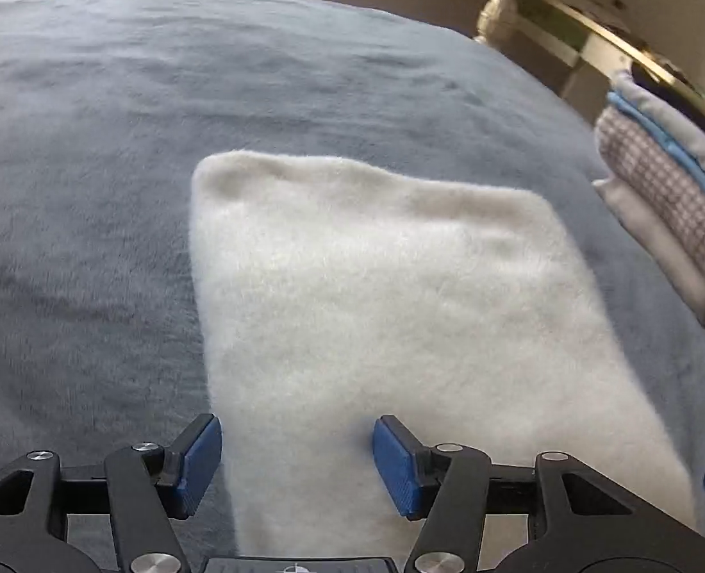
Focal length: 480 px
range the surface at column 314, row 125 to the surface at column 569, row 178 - 324 mm
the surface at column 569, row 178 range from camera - 541 mm
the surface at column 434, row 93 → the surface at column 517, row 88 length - 276 mm
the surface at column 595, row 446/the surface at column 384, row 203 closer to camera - the surface at column 595, row 446
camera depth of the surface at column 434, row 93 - 585 mm
